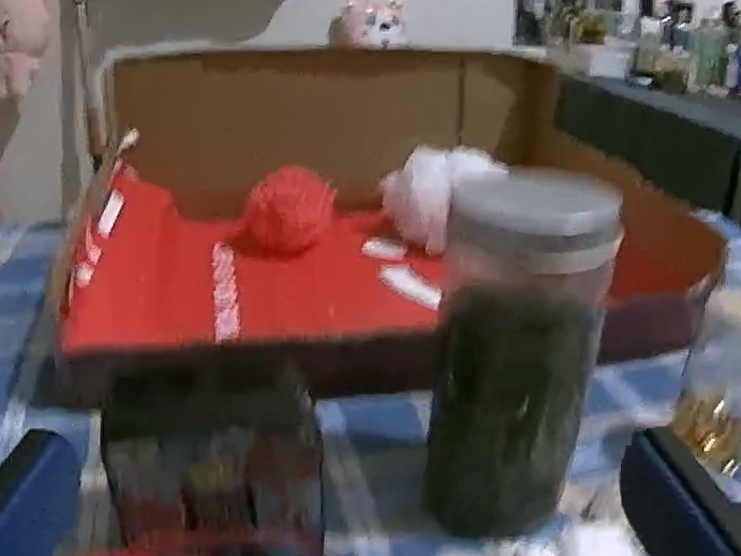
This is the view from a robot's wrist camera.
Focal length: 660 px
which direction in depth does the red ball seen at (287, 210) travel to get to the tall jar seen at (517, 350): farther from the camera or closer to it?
Closer.
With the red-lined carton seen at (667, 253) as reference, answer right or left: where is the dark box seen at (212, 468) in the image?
Left.
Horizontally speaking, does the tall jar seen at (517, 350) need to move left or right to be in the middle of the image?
Left.
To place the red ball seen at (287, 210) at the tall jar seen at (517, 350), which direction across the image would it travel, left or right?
Right.
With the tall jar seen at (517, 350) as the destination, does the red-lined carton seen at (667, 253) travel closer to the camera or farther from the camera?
Closer.
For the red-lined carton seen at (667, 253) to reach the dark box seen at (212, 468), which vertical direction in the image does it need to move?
Down.
